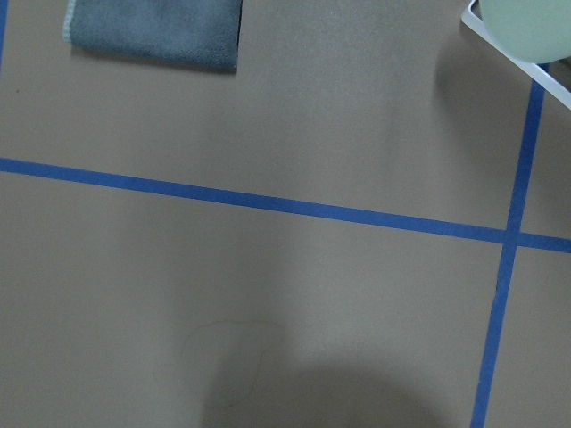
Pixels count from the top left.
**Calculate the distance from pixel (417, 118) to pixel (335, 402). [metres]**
0.219

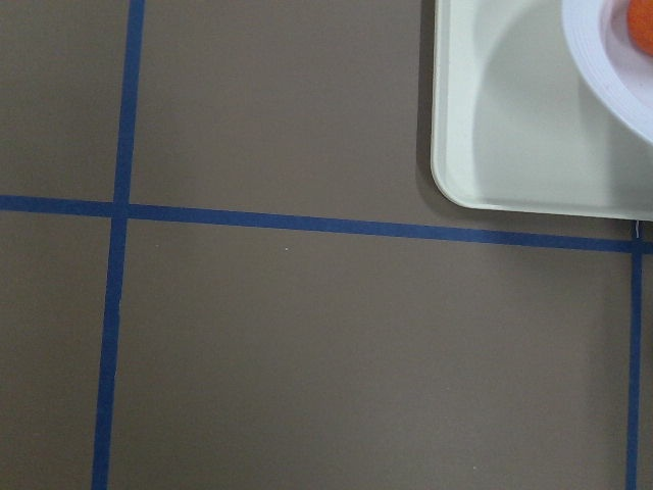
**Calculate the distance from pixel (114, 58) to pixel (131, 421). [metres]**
0.245

